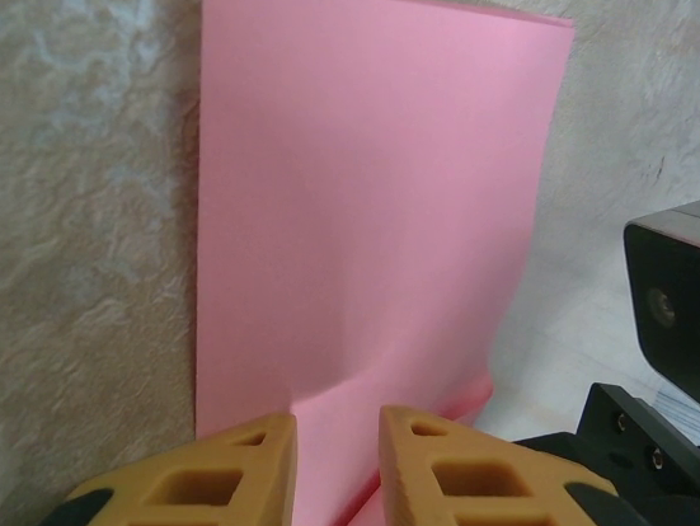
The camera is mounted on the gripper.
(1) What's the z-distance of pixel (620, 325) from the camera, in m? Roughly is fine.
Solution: 0.28
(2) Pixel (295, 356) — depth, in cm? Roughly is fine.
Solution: 9
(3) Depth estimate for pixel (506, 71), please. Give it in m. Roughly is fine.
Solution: 0.10
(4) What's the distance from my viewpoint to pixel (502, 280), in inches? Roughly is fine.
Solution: 5
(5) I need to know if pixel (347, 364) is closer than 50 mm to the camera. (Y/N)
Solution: N.
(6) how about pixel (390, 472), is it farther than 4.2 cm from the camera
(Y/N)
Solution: Y.
